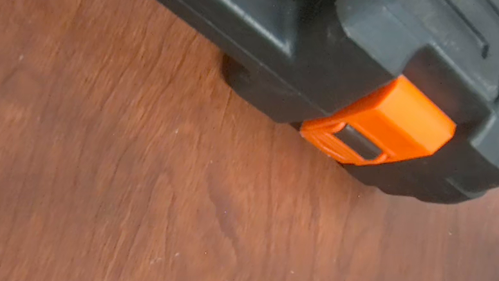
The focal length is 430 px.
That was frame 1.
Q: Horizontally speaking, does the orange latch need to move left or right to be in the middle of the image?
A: left
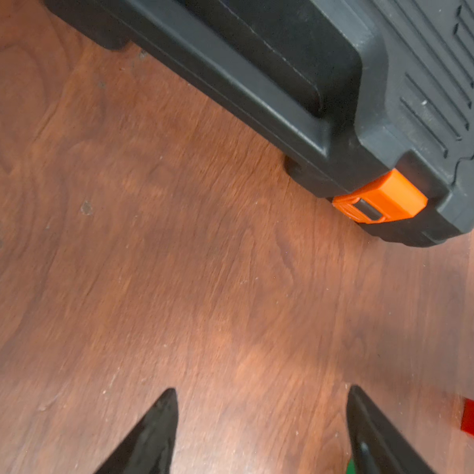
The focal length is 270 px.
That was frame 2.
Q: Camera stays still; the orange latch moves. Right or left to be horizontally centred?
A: left
